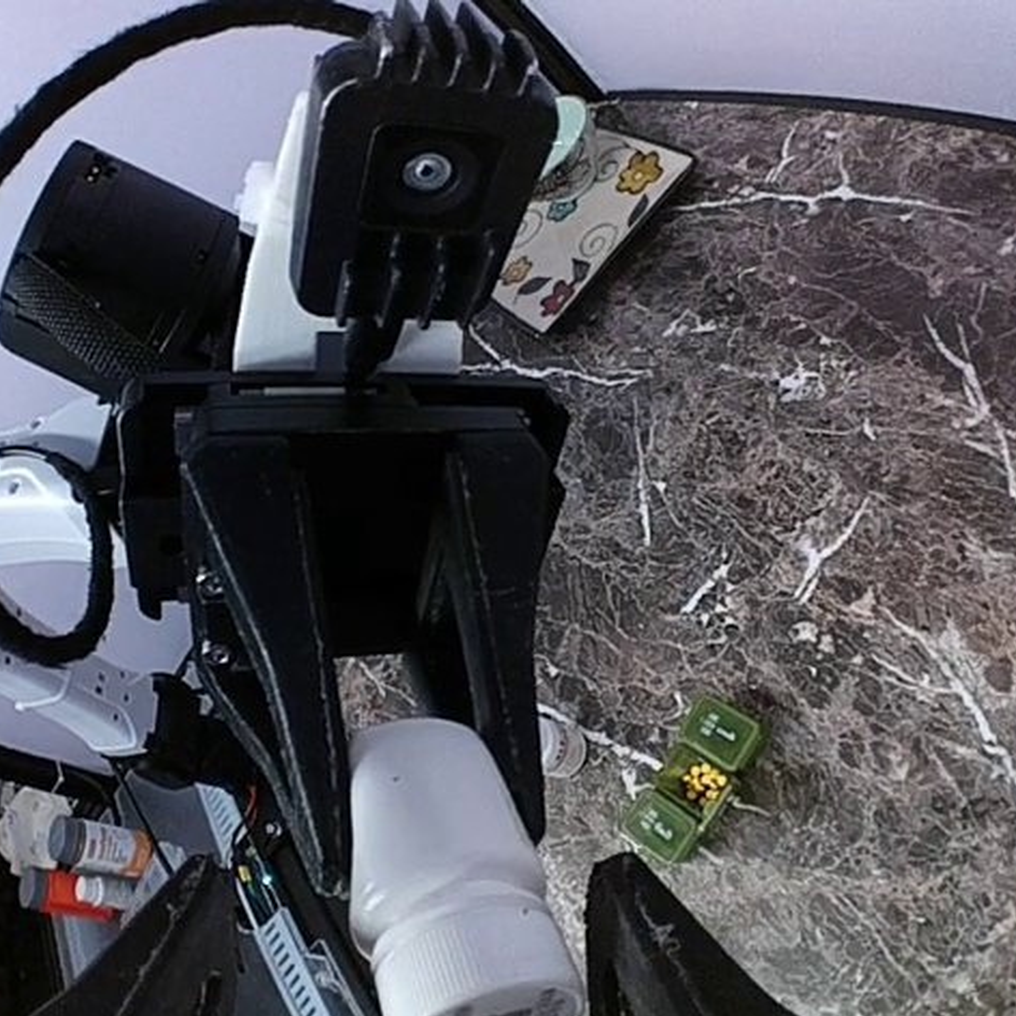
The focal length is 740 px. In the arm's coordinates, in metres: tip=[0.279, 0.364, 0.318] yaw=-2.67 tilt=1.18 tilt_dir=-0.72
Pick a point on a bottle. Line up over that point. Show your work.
Bottle: pixel (455, 926)
Where the gripper would land: (410, 892)
Error right in the image ≈ 0.012 m
Error up in the image ≈ -0.005 m
Image right, in the arm's axes = (cos(yaw), sin(yaw)) = (cos(-2.67), sin(-2.67)) = (-0.891, -0.454)
Image up, in the arm's axes = (-sin(yaw), cos(yaw)) = (0.454, -0.891)
Move = error right × image right + error up × image up = 0.012 × (-0.891, -0.454) + (-0.005) × (0.454, -0.891) = (-0.013, -0.001) m
New position = tip + move = (0.279, 0.364) + (-0.013, -0.001) = (0.266, 0.363) m
Distance to move = √((-0.013)² + (-0.001)²) = 0.013 m
Lined up already (within 0.02 m)? 0.013 < 0.02, so yes
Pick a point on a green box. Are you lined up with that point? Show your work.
Green box: pixel (726, 737)
Where the gripper would land: (410, 892)
Error right in the image ≈ -0.047 m (as if seen from straight overhead; perspective puts the point's pixel right of the landing spot)
Error up in the image ≈ 0.088 m
Image right, in the arm's axes = (cos(yaw), sin(yaw)) = (cos(-2.67), sin(-2.67)) = (-0.891, -0.454)
Image up, in the arm's axes = (-sin(yaw), cos(yaw)) = (0.454, -0.891)
Move = error right × image right + error up × image up = -0.047 × (-0.891, -0.454) + 0.088 × (0.454, -0.891) = (0.082, -0.057) m
New position = tip + move = (0.279, 0.364) + (0.082, -0.057) = (0.361, 0.307) m
Distance to move = √(0.082² + (-0.057)²) = 0.100 m
Lined up (within 0.02 m)? 0.100 ≥ 0.02, so no
